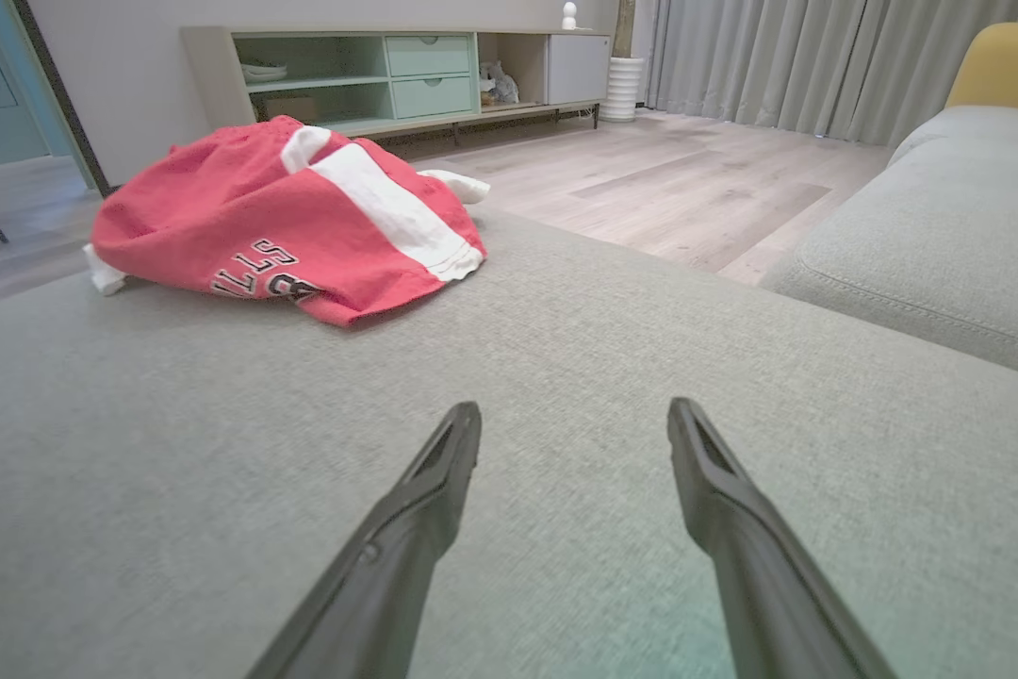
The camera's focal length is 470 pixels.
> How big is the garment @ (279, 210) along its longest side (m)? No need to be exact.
0.22 m
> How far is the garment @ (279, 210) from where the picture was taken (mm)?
261 mm
